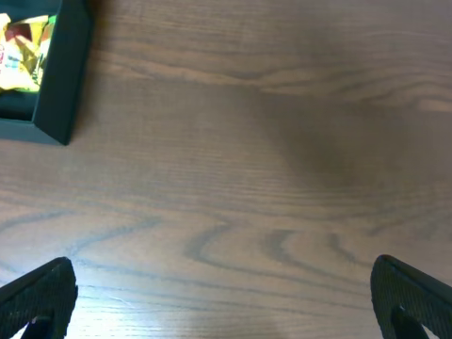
How far left or right, up or down, and forward or back must the fingertips move to reach the yellow crinkly snack packet at (x=17, y=52)?
Answer:
23.3 cm left, 4.8 cm up and 29.8 cm forward.
